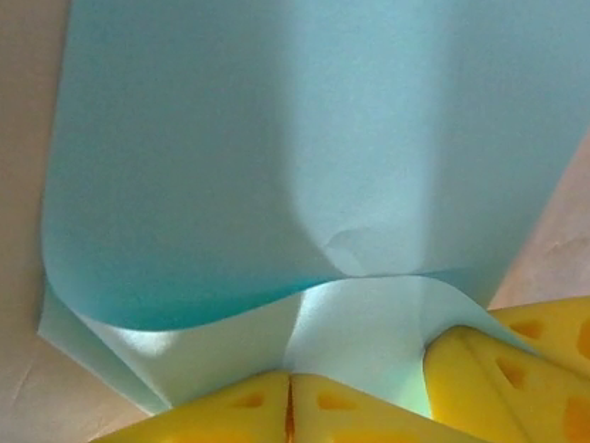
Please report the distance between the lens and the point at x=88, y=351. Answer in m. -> 0.067 metres, roughly.
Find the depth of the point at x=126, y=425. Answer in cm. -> The depth is 7.8 centimetres.
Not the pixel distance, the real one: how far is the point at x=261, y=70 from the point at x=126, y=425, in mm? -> My estimate is 51 millimetres.
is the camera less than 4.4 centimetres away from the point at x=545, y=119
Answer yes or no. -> no
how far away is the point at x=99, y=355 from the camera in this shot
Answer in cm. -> Maybe 6.8 centimetres.
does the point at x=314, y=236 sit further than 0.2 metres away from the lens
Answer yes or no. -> no
